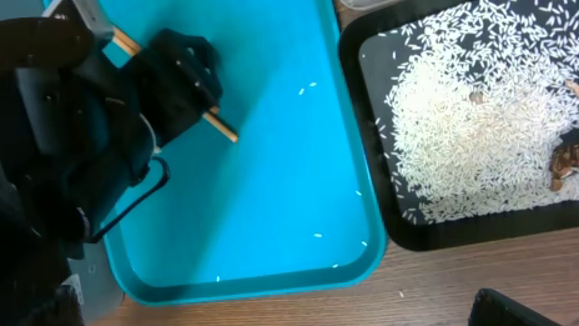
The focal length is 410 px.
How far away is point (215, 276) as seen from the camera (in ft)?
1.368

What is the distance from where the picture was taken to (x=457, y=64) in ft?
1.056

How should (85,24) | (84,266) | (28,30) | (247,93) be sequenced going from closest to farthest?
(28,30) < (85,24) < (247,93) < (84,266)

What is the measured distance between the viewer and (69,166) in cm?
21.0

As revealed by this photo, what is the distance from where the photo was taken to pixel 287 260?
0.389 metres

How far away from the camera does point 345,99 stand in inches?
13.56

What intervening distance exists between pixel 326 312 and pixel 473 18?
0.284 m

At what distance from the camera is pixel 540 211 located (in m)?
0.315

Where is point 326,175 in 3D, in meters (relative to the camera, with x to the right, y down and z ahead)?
(0.033, 0.011, 0.367)

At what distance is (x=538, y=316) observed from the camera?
79 millimetres

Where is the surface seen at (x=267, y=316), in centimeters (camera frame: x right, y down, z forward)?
(-2.2, 15.4, 40.6)

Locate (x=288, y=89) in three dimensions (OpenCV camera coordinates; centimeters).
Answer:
(-0.1, -6.7, 36.8)

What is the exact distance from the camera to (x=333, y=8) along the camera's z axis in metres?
0.336

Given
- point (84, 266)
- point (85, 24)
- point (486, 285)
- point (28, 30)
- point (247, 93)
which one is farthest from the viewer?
point (84, 266)

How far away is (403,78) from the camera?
1.101ft

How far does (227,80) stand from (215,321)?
9.91 inches

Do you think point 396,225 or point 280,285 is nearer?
point 396,225

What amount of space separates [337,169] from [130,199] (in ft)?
0.762

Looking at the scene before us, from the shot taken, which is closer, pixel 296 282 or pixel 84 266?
pixel 296 282

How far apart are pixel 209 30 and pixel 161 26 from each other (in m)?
0.055

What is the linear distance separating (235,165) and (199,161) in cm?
4.0

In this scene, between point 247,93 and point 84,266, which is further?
point 84,266

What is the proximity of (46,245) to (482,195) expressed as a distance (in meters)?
0.305
